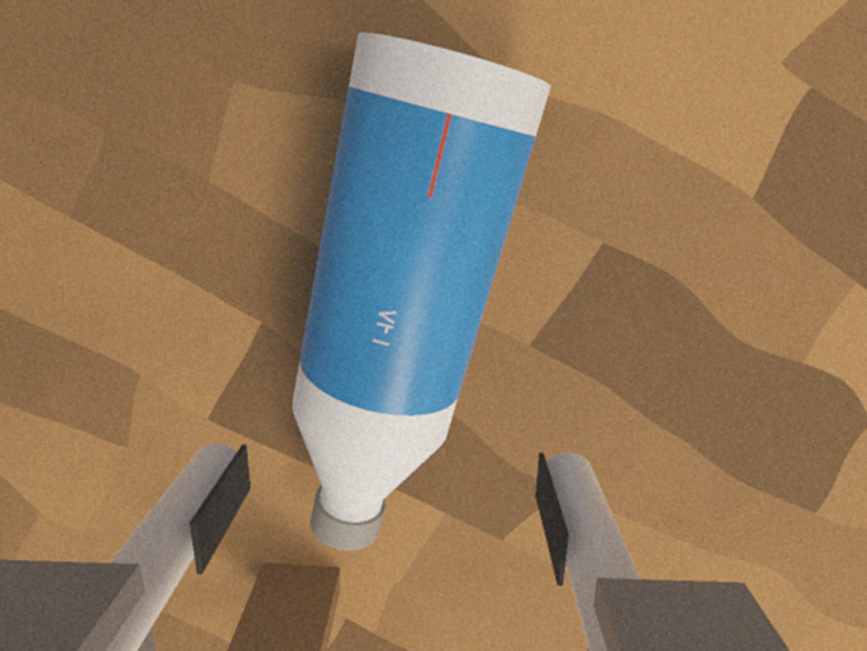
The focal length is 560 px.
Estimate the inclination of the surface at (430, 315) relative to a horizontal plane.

21°.

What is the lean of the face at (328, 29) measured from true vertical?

90°.

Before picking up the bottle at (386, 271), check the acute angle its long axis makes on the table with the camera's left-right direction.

76°.

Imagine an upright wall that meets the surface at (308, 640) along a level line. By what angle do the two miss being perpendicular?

90°.

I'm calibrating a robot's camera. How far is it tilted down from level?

69°.

